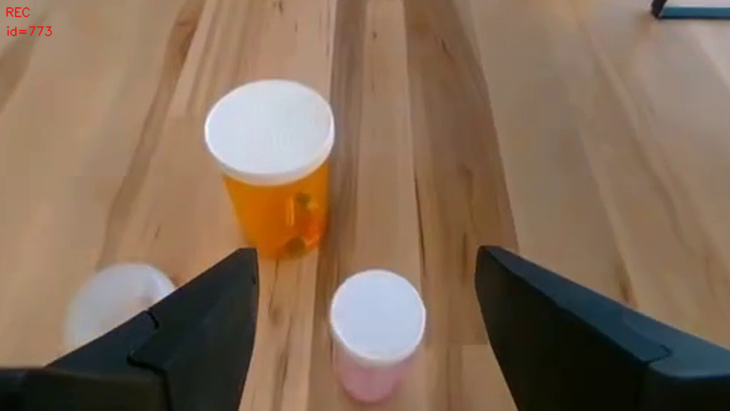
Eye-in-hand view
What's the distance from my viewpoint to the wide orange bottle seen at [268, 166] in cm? 16.0
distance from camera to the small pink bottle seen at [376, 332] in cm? 13.4
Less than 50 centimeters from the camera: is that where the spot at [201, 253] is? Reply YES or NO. YES
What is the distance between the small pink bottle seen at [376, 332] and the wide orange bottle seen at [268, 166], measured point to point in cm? 6.4
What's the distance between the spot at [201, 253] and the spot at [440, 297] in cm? 10.3
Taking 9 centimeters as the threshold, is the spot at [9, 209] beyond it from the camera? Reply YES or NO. YES
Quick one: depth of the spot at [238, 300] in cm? 8.6
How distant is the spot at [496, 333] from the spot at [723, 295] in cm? 16.5
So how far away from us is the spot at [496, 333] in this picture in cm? 9.9
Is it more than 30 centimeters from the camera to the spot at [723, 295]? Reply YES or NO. NO
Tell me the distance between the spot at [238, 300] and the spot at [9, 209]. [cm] 19.6
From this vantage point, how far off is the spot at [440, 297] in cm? 20.5
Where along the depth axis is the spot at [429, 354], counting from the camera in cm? 19.1
